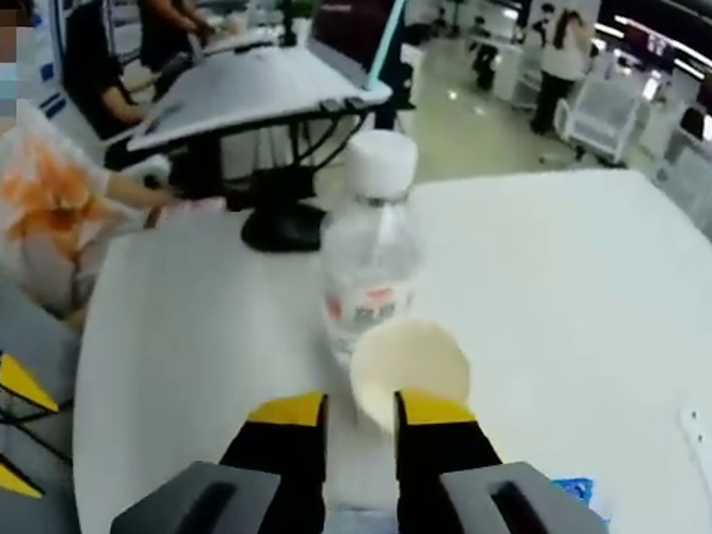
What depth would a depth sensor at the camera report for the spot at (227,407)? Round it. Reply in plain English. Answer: The spot at (227,407) sits about 21 centimeters away.
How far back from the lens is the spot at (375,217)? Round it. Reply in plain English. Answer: The spot at (375,217) sits about 14 centimeters away.
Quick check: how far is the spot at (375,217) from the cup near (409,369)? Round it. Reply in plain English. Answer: Best guess: 8 centimeters.
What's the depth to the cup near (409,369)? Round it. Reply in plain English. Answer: 17 centimeters, roughly.
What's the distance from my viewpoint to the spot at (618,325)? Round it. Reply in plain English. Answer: It's 27 centimeters away.
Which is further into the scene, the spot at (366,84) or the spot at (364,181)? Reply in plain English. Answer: It would be the spot at (366,84).
